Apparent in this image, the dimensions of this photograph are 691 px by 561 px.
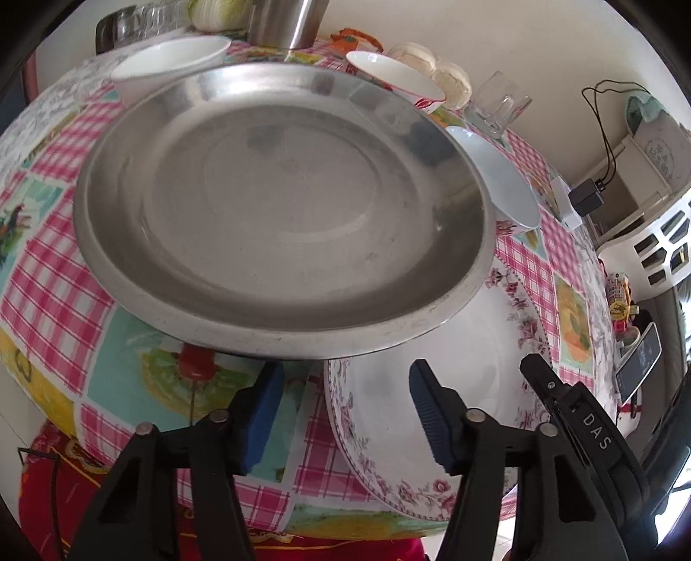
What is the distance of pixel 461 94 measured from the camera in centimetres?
29.2

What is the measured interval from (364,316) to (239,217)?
7.8cm

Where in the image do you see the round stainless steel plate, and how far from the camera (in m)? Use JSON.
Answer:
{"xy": [277, 207], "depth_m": 0.129}

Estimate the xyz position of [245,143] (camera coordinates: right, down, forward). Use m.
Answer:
(-0.064, -0.099, 0.142)

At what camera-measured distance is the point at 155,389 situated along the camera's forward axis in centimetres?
10.0

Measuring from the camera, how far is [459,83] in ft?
0.90

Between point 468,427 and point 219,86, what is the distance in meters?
0.25

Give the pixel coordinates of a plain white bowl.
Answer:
[173,65]

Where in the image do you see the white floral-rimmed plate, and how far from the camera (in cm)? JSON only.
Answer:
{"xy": [488, 371], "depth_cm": 16.3}

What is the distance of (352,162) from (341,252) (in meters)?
0.07

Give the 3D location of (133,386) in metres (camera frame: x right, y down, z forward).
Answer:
(-0.106, 0.045, 0.096)

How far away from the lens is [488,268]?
0.11 meters

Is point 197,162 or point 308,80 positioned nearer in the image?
point 197,162

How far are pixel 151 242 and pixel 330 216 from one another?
0.09 metres

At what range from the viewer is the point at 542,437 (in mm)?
56

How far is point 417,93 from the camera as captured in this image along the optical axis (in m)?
0.22

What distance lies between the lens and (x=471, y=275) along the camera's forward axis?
0.10 metres

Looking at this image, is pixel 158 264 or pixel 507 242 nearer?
pixel 158 264

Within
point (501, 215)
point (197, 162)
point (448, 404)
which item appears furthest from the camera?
point (501, 215)

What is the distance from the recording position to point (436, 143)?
0.16 m
